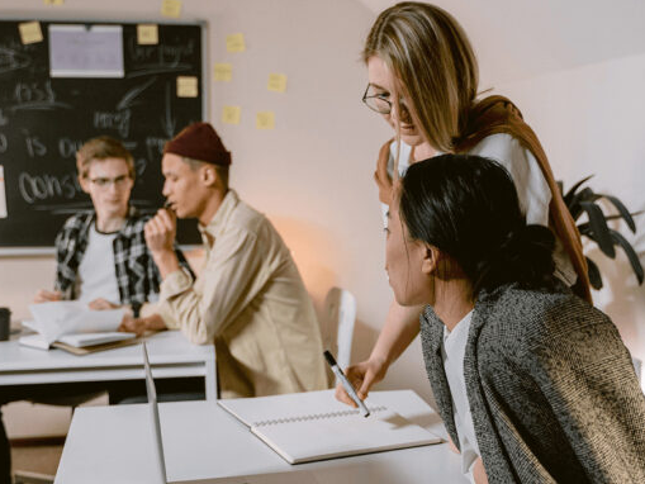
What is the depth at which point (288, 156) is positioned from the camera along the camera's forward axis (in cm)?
339

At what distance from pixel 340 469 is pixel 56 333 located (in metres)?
1.29

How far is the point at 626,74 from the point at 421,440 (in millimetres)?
1171

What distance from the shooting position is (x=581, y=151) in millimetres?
2181

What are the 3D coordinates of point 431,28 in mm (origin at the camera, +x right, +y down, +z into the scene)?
(190, -371, 1295)

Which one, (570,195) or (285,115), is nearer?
(570,195)

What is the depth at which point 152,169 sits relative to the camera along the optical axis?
334cm

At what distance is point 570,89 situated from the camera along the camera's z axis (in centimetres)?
223

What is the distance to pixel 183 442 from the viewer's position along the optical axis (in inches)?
51.9

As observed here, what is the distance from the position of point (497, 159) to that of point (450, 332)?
0.34m

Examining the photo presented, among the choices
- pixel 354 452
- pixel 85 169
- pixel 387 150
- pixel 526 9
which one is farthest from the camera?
pixel 85 169

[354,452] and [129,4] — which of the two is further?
[129,4]

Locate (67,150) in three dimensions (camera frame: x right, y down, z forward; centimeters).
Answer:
(-110, -40, 331)

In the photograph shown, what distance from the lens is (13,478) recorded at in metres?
2.91

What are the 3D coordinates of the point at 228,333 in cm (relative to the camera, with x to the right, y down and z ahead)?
(-29, 28, 231)

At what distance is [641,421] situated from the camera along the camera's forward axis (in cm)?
87

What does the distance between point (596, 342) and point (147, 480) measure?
700mm

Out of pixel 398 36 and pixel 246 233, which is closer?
pixel 398 36

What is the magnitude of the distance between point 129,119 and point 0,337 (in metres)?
1.31

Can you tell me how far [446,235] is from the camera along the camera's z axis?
3.27 feet

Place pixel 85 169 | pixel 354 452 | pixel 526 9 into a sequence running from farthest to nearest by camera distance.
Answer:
pixel 85 169 > pixel 526 9 > pixel 354 452

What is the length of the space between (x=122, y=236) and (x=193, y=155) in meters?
0.70

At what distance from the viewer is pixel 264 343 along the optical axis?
228 cm
